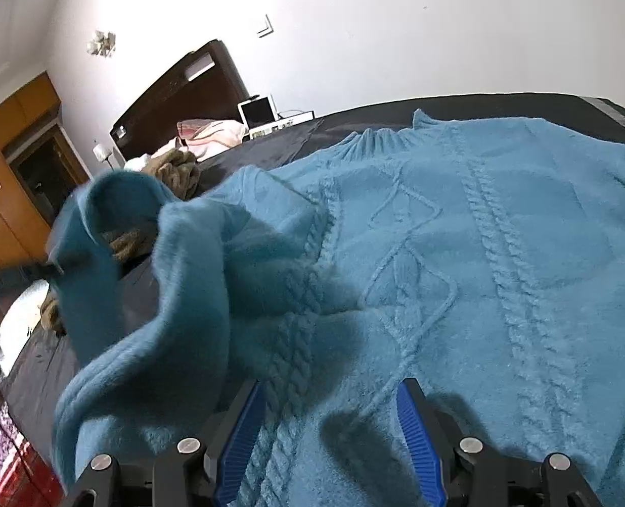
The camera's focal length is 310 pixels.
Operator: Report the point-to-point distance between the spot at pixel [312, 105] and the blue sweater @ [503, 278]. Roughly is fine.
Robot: Roughly 46 inches.
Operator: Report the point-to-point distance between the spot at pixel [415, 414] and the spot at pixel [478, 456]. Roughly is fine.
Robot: Roughly 1 inch.
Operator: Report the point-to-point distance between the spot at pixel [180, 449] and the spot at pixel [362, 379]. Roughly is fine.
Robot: Roughly 3 inches.
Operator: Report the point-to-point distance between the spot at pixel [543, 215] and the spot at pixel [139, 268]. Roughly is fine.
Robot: Roughly 17 inches.
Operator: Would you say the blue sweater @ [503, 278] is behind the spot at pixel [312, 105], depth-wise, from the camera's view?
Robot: No.
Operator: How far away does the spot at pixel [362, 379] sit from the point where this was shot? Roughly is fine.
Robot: Roughly 5 inches.
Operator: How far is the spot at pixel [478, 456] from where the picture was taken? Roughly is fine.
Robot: Roughly 2 inches.
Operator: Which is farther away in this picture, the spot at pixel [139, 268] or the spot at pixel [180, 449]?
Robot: The spot at pixel [139, 268].
